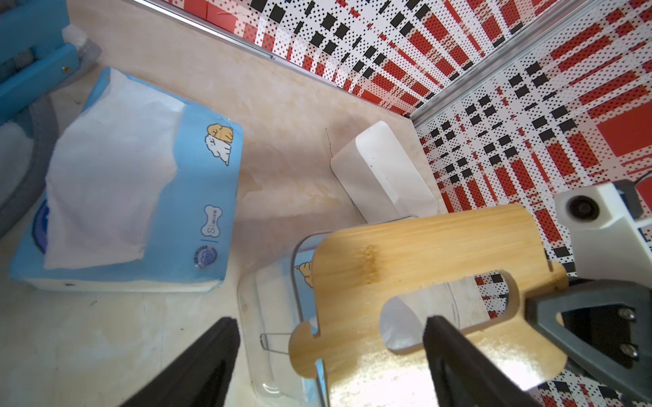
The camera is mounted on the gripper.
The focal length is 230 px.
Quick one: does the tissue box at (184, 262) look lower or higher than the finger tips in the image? higher
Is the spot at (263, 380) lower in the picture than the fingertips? yes
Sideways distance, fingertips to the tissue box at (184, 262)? left 9.4 centimetres
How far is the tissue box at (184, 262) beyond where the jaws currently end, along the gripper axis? 5.3 centimetres
